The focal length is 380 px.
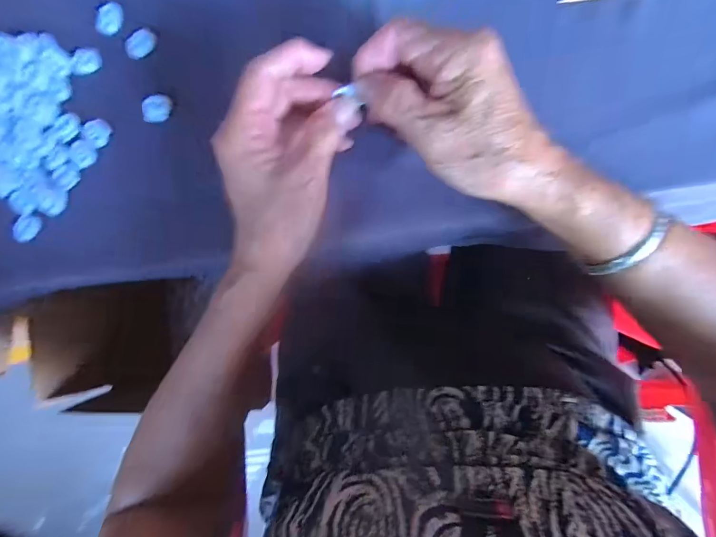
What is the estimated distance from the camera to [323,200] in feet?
0.748

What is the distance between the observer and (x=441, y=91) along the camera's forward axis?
7.75 inches

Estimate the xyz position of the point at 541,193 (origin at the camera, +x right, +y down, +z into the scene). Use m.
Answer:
(0.098, -0.040, 0.204)

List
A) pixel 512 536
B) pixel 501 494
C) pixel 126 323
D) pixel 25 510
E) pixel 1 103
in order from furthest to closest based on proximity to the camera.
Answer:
pixel 25 510 > pixel 126 323 > pixel 1 103 > pixel 501 494 > pixel 512 536

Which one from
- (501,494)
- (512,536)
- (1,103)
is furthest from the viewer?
(1,103)

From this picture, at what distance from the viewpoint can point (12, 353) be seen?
0.791 metres

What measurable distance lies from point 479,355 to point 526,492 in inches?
8.76

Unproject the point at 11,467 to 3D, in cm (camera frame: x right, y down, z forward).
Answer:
(-114.4, 65.9, 125.8)

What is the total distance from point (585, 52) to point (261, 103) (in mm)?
233

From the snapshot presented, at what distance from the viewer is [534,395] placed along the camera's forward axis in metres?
0.271

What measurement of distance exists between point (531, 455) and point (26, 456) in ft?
5.780

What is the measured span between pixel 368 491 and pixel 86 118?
35.6 centimetres

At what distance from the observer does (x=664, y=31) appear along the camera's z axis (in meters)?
0.262

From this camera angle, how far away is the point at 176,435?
26.9cm

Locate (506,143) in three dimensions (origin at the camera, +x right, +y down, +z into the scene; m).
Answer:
(0.075, -0.064, 0.193)

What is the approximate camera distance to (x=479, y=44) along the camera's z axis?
186mm

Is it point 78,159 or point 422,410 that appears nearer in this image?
point 422,410

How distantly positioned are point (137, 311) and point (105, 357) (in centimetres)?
9.3

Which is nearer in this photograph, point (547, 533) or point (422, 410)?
point (547, 533)

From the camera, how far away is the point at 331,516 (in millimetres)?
207

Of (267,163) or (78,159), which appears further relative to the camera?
(78,159)

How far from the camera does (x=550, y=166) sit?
0.653 ft

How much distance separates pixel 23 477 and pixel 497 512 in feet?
5.587
